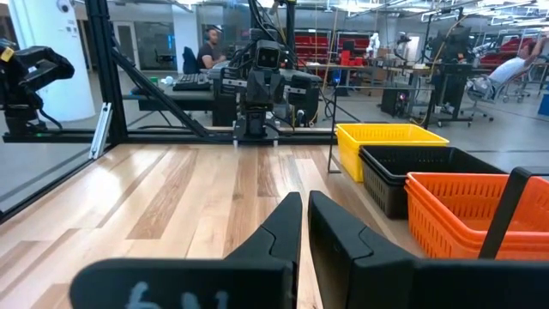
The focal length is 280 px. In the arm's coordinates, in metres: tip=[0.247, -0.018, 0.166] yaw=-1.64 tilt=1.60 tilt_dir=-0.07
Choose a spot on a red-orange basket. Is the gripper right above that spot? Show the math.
Red-orange basket: pixel (452, 198)
Where the gripper would land: below the picture
Error right in the picture ≈ 0.222 m
Error up in the picture ≈ 0.226 m
Picture right, in the arm's axes = (cos(yaw), sin(yaw)) = (cos(-1.64), sin(-1.64)) = (-0.069, -0.998)
Picture up, in the arm's axes = (-sin(yaw), cos(yaw)) = (0.998, -0.069)
Move = error right · picture right + error up · picture up = 0.222 · (-0.069, -0.998) + 0.226 · (0.998, -0.069) = (0.210, -0.237) m
New position = tip + move = (0.247, -0.018) + (0.210, -0.237) = (0.457, -0.255) m
Length of the move = √(0.210² + (-0.237)²) = 0.317 m
Lined up (within 0.02 m)? 0.317 ≥ 0.02, so no
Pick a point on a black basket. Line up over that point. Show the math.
Black basket: pixel (391, 155)
Where the gripper would land: below the picture
Error right in the picture ≈ 0.175 m
Error up in the picture ≈ 0.326 m
Picture right, in the arm's axes = (cos(yaw), sin(yaw)) = (cos(-1.64), sin(-1.64)) = (-0.069, -0.998)
Picture up, in the arm's axes = (-sin(yaw), cos(yaw)) = (0.998, -0.069)
Move = error right · picture right + error up · picture up = 0.175 · (-0.069, -0.998) + 0.326 · (0.998, -0.069) = (0.313, -0.197) m
New position = tip + move = (0.247, -0.018) + (0.313, -0.197) = (0.560, -0.215) m
Length of the move = √(0.313² + (-0.197)²) = 0.370 m
Lined up already (within 0.02 m)? 0.370 ≥ 0.02, so no
